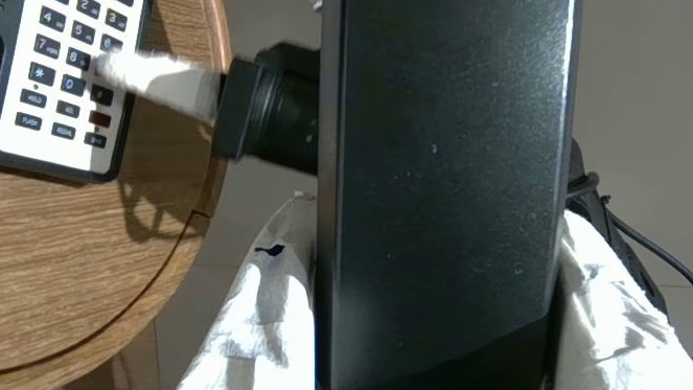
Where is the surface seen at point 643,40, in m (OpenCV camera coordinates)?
(0.362, -0.186, 0.823)

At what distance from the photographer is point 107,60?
0.409 metres

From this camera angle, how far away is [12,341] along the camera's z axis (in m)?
0.409

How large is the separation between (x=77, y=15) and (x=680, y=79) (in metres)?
0.685

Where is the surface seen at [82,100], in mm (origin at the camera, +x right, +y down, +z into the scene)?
(-157, -56, 415)

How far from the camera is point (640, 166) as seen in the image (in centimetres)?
83.2

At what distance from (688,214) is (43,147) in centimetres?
72.2

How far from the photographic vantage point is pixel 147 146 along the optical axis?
0.514m

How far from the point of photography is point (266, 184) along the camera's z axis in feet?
3.599

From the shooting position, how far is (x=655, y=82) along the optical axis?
2.688ft

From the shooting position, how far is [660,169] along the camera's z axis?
82.1 centimetres

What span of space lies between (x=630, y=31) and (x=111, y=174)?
65.7 cm

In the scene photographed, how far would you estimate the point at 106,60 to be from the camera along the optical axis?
1.347ft

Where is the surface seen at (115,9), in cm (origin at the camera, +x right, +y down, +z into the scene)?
(-14.0, -11.2, 42.7)

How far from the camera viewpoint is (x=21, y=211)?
1.385 feet
